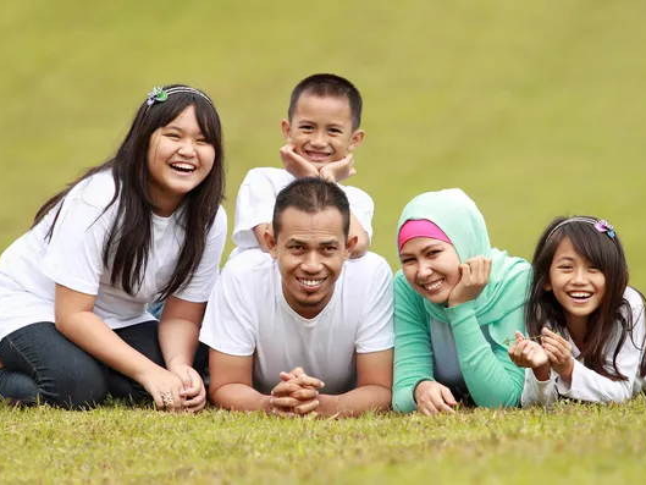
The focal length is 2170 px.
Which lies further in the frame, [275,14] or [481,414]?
[275,14]

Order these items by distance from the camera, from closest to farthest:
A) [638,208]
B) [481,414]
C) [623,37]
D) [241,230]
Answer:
1. [481,414]
2. [241,230]
3. [638,208]
4. [623,37]

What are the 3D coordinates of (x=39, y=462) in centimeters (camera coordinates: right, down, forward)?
(-124, 96, 950)

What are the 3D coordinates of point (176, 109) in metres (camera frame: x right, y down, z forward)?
(-0.86, -0.78, 12.75)

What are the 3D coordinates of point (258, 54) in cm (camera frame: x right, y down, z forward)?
(-158, -459, 5299)

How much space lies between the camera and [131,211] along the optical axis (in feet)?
41.2

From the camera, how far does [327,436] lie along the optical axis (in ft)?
32.1

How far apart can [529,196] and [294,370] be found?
31.3m

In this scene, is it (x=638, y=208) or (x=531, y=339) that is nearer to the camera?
(x=531, y=339)

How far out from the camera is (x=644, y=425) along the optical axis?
30.2ft

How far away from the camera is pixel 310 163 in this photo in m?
13.5

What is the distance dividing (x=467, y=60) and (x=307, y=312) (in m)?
39.2

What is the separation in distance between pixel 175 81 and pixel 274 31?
178 inches

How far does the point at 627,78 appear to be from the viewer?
49302 millimetres

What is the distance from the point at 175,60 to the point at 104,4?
13.5 feet

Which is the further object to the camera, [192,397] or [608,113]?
[608,113]

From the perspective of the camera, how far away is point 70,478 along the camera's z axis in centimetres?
884

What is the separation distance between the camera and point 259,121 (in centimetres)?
4883

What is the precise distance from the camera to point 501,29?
172 feet

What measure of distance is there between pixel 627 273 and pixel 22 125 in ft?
126

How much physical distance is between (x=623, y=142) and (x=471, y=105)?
4509mm

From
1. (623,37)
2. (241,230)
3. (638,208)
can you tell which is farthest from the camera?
(623,37)

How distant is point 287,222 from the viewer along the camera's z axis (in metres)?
11.7
